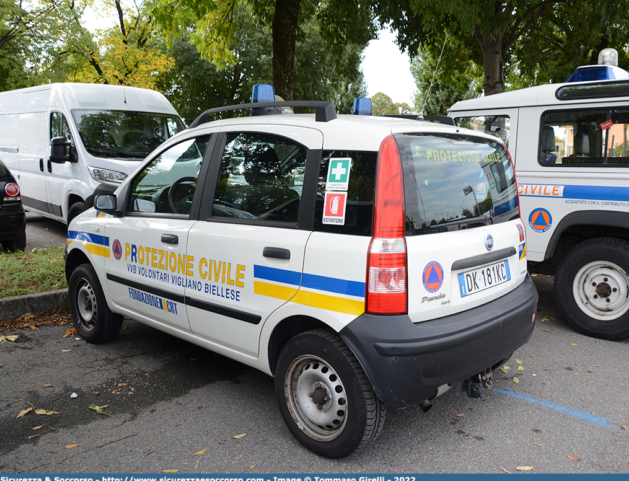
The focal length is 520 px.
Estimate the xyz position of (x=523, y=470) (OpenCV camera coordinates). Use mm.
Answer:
(1148, 1262, 2866)

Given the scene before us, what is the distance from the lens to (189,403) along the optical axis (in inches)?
142

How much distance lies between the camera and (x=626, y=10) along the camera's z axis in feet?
32.6

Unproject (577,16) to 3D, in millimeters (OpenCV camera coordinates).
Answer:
(5468, -4662, 10811)

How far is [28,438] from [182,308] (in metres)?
1.19

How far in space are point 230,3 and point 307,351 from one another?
12.4 meters

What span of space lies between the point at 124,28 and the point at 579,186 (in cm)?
2520

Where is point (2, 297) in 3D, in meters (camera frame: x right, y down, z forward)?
(-3.16, 0.57, 5.29)

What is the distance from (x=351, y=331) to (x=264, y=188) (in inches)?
43.5

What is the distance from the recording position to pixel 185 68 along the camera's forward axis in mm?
27644

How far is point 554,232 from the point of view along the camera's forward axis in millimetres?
5067

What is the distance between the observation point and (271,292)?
3037 millimetres

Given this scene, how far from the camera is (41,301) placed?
5.41m

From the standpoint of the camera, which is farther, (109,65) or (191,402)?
(109,65)

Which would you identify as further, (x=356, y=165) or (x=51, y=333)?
(x=51, y=333)

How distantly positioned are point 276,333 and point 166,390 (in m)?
1.20

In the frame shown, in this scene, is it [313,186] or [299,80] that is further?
[299,80]

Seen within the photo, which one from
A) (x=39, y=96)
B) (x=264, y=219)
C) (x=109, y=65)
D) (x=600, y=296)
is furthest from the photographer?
(x=109, y=65)

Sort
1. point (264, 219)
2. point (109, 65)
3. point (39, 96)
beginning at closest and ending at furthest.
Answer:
point (264, 219) < point (39, 96) < point (109, 65)

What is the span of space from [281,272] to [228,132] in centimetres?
116

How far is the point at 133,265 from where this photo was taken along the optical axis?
4.04m

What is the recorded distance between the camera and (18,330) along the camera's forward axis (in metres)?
5.02

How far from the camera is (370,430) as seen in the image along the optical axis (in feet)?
9.07
